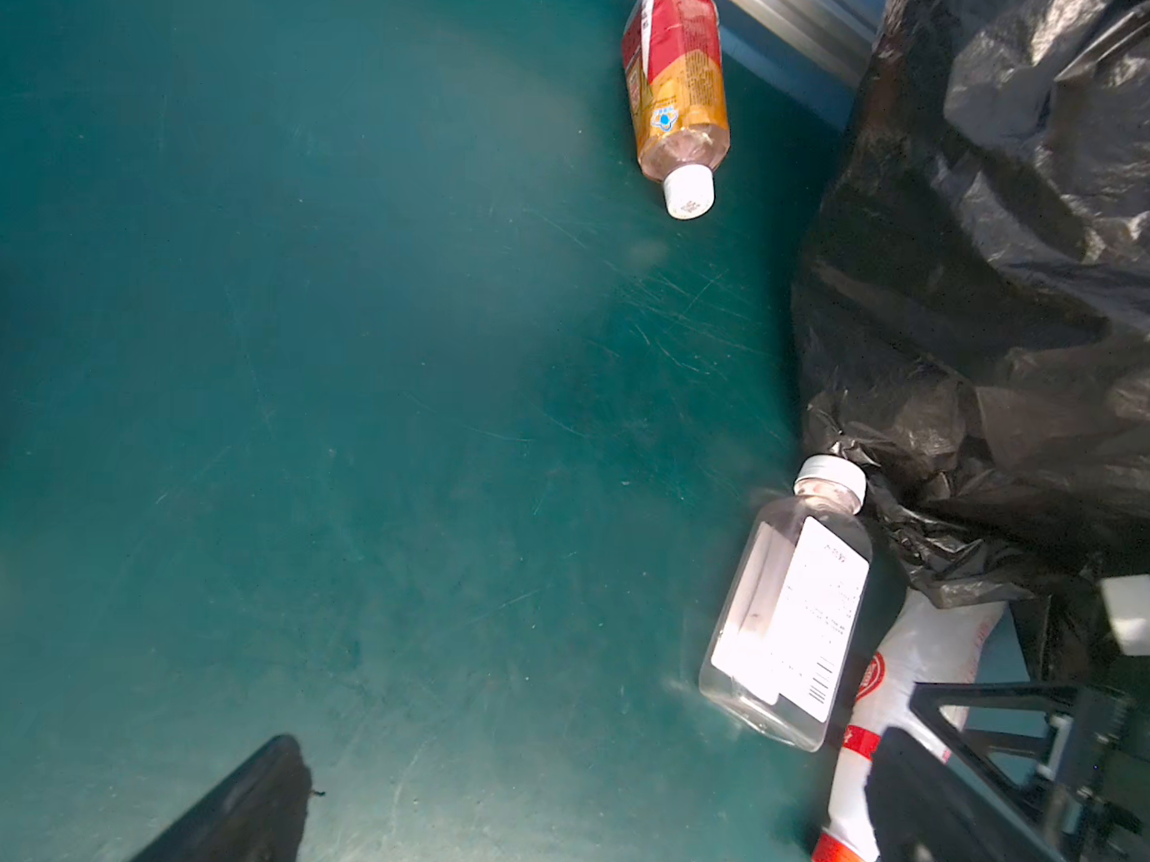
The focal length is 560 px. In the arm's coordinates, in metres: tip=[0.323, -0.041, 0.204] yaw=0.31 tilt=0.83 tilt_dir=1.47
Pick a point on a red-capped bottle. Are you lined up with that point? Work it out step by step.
Red-capped bottle: pixel (922, 655)
Going straight down, the gripper lands at: (418, 653)
Error right in the picture: about 0.281 m
Error up in the picture: about -0.010 m
Picture right, in the arm's axes = (cos(yaw), sin(yaw)) = (cos(0.31), sin(0.31)) = (0.952, 0.305)
Picture up, in the arm's axes = (-sin(yaw), cos(yaw)) = (-0.305, 0.952)
Move = error right * picture right + error up * picture up = 0.281 * (0.952, 0.305) + (-0.010) * (-0.305, 0.952) = (0.271, 0.076) m
Goal = tip + move = (0.323, -0.041) + (0.271, 0.076) = (0.594, 0.035) m
Distance to move = sqrt(0.271^2 + 0.076^2) = 0.281 m
Lined up (within 0.02 m)? 0.281 >= 0.02, so no
